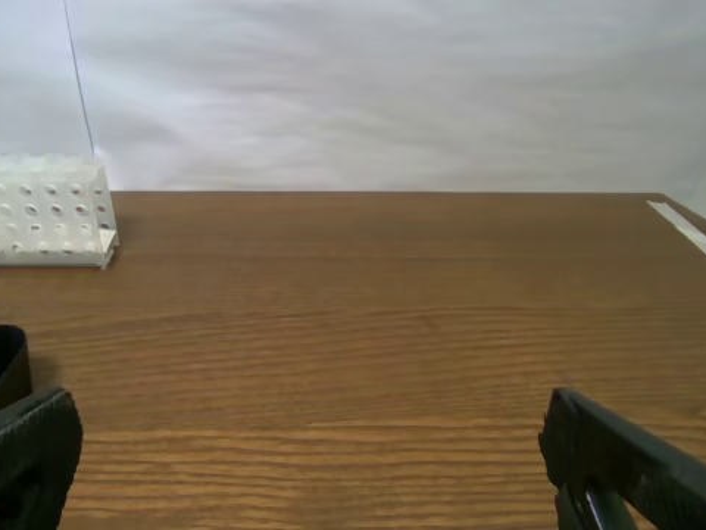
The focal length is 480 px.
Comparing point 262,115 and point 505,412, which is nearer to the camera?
point 505,412

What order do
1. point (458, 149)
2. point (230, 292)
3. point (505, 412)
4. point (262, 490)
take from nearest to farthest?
point (262, 490) → point (505, 412) → point (230, 292) → point (458, 149)

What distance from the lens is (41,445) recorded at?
0.078m

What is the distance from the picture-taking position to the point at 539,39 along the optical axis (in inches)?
23.04

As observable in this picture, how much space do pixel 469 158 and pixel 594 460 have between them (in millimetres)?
609

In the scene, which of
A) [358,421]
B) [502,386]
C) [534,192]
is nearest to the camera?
[358,421]

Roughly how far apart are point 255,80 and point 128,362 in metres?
0.361

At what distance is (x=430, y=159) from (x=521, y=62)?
153 millimetres

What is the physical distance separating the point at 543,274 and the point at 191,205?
40.4 centimetres

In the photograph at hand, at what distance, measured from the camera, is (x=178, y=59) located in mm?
527

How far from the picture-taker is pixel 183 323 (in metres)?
0.384

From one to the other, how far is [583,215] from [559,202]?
0.137ft

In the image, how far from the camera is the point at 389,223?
1.886 feet

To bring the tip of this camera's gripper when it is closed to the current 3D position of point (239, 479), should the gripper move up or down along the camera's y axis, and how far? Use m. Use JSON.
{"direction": "down", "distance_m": 0.094}

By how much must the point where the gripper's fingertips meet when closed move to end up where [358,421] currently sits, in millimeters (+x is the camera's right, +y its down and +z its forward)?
(11, 74, 220)

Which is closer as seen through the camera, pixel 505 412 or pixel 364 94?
pixel 505 412

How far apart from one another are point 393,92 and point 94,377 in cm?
45.4

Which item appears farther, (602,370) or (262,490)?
(602,370)

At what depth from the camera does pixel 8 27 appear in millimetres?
482

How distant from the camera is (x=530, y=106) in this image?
62.9 centimetres

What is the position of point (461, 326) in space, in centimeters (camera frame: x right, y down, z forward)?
(9.1, 5.2, 41.7)

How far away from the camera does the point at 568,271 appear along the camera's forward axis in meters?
0.516

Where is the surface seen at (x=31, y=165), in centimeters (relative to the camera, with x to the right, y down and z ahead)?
(-29.4, -9.1, 41.3)

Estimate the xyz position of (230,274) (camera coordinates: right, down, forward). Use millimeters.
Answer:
(-118, 9, 453)

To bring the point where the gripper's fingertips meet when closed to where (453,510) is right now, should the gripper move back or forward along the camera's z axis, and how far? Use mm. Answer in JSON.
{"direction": "forward", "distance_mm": 174}

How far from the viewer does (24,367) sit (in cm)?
28.3

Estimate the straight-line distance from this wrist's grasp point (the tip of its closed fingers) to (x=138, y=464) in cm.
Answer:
22.7
